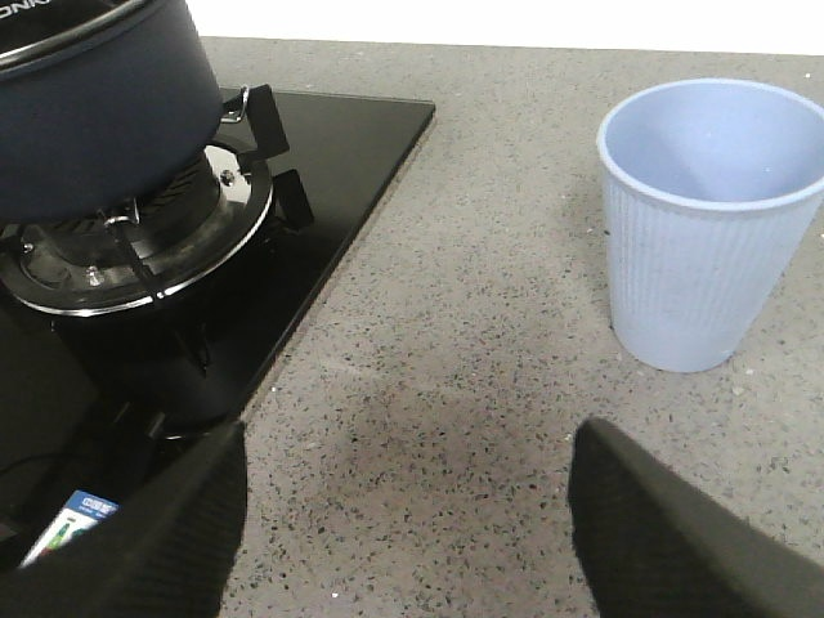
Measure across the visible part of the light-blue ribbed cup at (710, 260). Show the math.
Actual size ≈ 12.4 cm
Edge pixels: (710, 79), (710, 368)
Size in pixels = 368 - 79 = 289 px
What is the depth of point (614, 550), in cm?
9.6
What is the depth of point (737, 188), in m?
0.270
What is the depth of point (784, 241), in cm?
22.1
